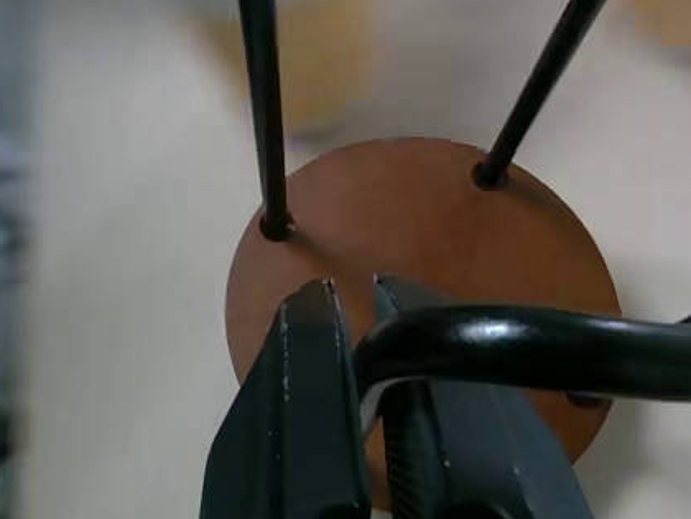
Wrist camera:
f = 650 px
Query: What distance is pixel x=334, y=251 from the camera at in cm? A rough figure will do. Digits only.
Result: 13
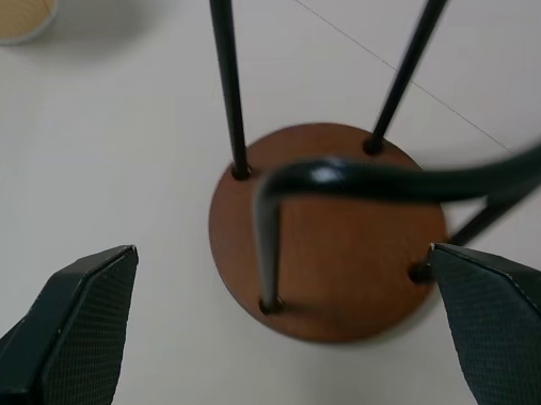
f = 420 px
Query: What distance is pixel x=117, y=17 from the camera at in cm? A rough figure will do. Digits only.
Result: 26
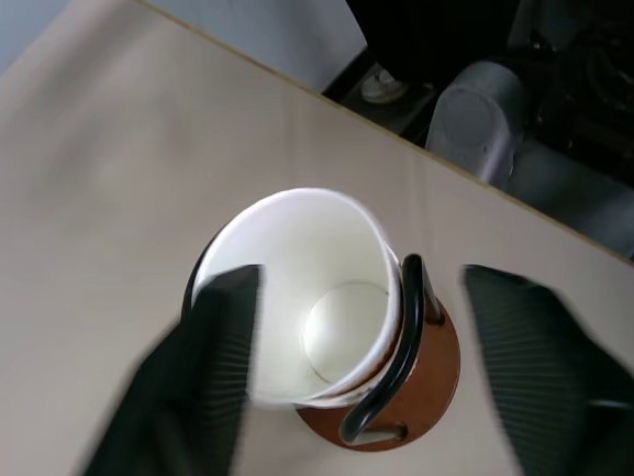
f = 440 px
Query: What distance is pixel x=346, y=148 from the camera at in cm? A rough figure will do. Digits only.
Result: 31
